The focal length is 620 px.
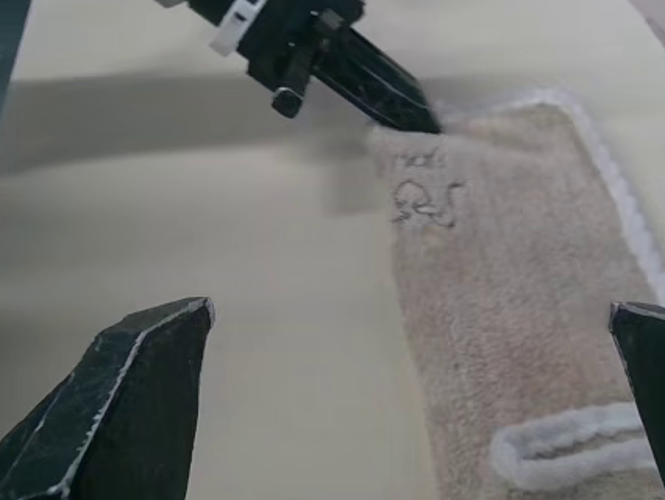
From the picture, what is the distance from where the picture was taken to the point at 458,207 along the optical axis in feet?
0.909

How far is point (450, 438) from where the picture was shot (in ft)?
0.708

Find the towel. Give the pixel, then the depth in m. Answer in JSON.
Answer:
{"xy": [531, 269], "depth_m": 0.255}

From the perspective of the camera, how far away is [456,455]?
21.2cm

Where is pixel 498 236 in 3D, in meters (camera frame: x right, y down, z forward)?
(0.073, -0.006, 0.266)

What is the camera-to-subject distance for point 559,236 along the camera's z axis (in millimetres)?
265

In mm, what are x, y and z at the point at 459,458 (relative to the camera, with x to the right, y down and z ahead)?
(44, 72, 211)

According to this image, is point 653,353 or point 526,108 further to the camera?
point 526,108

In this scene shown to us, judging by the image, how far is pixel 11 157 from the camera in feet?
1.039

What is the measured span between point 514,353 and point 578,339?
0.087ft

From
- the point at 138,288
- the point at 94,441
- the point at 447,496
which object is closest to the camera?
the point at 94,441

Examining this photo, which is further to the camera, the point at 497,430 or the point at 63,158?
the point at 63,158

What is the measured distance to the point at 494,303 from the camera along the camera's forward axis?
0.247 m

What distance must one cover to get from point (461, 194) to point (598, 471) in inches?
5.21

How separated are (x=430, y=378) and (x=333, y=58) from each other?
0.151m

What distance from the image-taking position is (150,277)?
0.267 metres

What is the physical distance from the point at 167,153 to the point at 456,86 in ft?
0.508

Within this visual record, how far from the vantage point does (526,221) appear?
0.271 m
